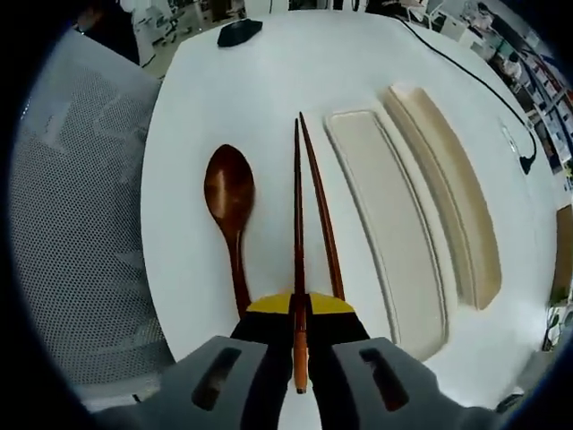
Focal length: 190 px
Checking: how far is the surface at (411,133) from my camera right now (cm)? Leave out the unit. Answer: 15.3
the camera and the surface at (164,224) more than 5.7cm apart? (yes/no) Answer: yes
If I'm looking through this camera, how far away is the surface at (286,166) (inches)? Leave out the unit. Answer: 5.9
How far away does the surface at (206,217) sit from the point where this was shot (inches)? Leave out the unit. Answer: 5.5
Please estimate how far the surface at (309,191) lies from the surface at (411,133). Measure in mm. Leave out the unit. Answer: 122
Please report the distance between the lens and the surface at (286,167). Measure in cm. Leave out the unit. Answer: 15.1
